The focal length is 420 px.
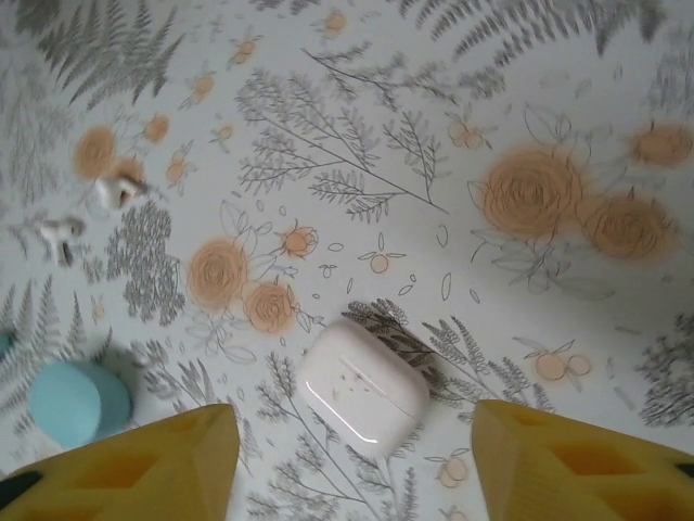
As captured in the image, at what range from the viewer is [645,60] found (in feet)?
0.62

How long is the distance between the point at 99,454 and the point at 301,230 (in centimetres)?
17.0

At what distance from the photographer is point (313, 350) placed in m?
0.20

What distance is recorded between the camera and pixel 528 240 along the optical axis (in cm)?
19.2

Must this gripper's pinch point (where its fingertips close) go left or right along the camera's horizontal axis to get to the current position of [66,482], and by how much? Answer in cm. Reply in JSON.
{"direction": "left", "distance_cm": 4.3}

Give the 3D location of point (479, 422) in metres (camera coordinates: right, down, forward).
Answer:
(0.027, 0.034, 0.089)

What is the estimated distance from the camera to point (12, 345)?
29.4 centimetres

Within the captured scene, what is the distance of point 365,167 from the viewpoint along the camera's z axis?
226mm

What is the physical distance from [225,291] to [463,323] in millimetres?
133

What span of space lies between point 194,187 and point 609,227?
8.95 inches

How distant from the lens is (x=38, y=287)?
0.971 feet

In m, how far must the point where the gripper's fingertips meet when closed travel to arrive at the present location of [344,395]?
0.10

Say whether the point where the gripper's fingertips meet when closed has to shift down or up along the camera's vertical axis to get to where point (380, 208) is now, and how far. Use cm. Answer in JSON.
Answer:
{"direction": "up", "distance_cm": 6.2}

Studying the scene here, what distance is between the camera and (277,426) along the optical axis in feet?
0.71

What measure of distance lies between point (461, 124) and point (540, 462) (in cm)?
18.1

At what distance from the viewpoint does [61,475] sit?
0.06 m

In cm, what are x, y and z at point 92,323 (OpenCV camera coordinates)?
(-16.7, 4.1, 27.2)

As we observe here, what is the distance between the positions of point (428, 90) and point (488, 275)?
0.10 m

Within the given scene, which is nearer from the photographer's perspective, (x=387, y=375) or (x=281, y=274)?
(x=387, y=375)

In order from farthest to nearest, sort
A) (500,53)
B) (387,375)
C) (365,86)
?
(365,86), (500,53), (387,375)

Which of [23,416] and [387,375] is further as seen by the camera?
[23,416]

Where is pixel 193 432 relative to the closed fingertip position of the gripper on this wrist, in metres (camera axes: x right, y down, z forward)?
(-0.030, -0.004, -0.017)

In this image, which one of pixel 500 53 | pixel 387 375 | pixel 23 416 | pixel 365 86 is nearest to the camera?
pixel 387 375

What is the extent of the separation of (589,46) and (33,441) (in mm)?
392

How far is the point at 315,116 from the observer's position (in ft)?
0.80

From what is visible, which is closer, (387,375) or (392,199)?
(387,375)

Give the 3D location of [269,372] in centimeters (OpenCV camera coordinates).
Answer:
(-4.2, 5.9, 22.3)
